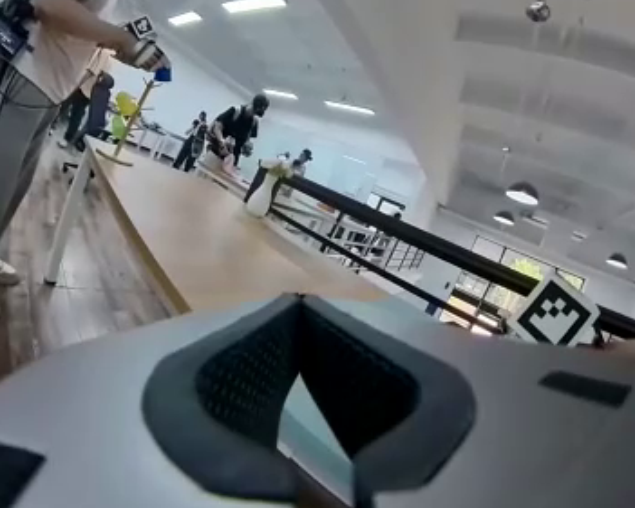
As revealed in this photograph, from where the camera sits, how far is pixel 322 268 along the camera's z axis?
946 millimetres

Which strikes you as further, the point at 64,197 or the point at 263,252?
the point at 64,197

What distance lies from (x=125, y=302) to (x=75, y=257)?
44.6 cm

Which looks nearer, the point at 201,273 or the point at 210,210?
the point at 201,273

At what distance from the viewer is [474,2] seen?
1.955m

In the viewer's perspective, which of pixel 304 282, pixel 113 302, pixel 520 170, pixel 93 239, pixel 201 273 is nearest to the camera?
pixel 201 273

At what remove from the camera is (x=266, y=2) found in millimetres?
2195

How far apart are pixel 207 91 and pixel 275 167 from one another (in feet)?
17.978

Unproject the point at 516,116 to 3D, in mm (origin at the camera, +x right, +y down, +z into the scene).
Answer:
(3402, -2039, 3631)

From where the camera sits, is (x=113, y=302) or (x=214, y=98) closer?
(x=113, y=302)

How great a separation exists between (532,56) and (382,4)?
96.86 inches

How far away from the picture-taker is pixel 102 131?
2.083 meters

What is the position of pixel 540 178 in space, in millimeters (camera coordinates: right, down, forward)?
(4649, -1248, 4726)

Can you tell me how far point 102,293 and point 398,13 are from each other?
2837 mm

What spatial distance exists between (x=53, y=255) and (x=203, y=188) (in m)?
0.806

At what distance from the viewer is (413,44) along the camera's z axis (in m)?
1.979

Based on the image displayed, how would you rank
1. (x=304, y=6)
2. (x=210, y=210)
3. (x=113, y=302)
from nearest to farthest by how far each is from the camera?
1. (x=210, y=210)
2. (x=113, y=302)
3. (x=304, y=6)

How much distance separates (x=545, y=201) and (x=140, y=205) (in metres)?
7.111

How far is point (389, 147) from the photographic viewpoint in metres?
4.814

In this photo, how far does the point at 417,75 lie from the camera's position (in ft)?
7.698

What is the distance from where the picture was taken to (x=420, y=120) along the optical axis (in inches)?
118.49

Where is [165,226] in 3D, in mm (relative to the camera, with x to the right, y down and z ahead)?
(-348, -47, 580)

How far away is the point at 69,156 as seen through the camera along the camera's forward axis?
2476 millimetres
